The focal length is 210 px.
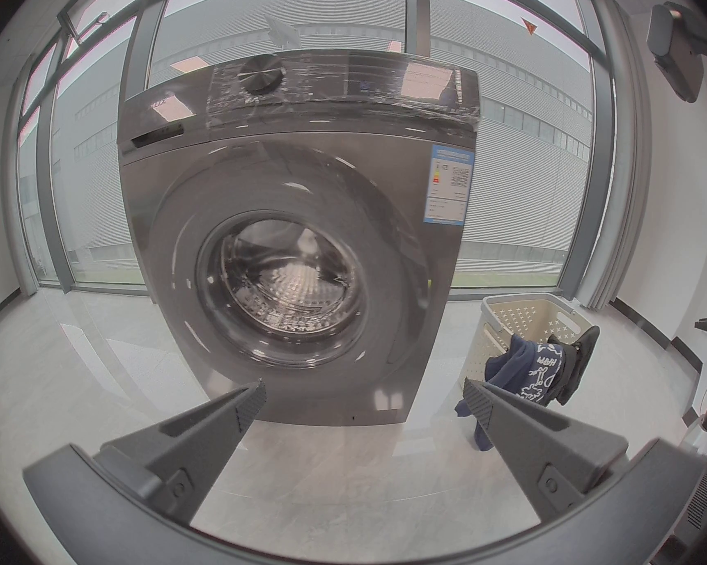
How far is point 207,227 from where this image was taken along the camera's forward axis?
28.5 centimetres

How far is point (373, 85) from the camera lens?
20.2cm

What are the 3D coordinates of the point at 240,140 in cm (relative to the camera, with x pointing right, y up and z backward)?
(-15.2, 18.8, -23.2)

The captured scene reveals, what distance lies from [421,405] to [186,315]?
27.93 inches

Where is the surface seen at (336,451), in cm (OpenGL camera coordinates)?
(-5.2, -47.5, -50.8)

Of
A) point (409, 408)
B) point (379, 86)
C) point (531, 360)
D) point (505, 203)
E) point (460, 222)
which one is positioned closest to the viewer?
point (379, 86)

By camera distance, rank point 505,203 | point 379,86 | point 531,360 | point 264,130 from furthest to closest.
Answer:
point 505,203 → point 531,360 → point 264,130 → point 379,86

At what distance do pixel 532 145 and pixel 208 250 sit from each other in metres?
1.611

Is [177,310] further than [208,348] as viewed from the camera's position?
No

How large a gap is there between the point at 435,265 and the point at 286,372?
0.377 m

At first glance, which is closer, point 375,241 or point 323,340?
point 375,241

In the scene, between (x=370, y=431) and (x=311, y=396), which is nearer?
(x=311, y=396)

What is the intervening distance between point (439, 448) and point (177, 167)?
0.875 meters

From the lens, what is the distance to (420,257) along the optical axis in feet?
1.053

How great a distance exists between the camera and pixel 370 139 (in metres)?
0.239

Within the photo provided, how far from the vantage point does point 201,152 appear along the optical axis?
234 mm

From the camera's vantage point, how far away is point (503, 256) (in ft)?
3.979

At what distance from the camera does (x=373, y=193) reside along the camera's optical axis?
0.275 metres

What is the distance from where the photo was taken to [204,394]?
61.7 centimetres

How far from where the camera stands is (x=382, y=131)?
0.234 metres

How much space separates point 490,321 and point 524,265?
1.138 metres

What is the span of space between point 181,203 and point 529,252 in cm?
176.5

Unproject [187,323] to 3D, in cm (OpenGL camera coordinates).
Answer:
(-31.4, -8.0, -34.2)
